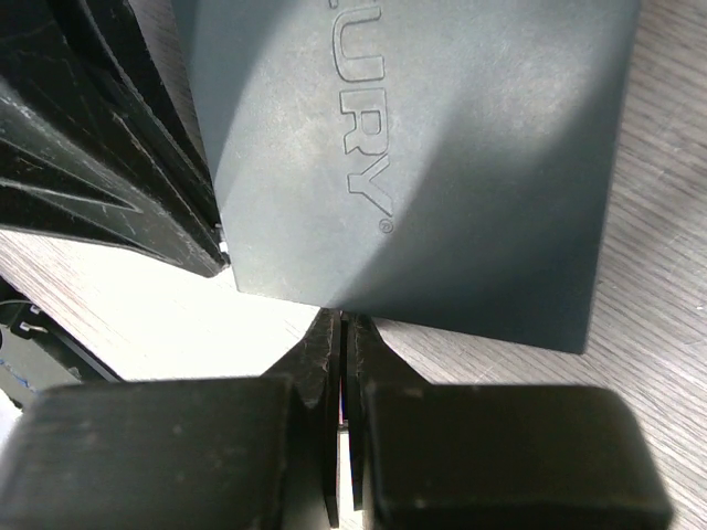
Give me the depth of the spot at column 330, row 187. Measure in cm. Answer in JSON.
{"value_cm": 10.6}
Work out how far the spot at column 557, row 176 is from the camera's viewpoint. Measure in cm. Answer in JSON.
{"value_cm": 8.2}
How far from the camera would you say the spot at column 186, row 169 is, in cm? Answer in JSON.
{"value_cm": 12.6}
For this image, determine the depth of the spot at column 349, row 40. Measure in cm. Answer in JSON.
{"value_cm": 9.0}
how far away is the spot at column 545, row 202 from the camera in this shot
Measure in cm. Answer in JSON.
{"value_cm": 8.5}
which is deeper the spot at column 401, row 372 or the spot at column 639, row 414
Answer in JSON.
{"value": "spot at column 639, row 414"}
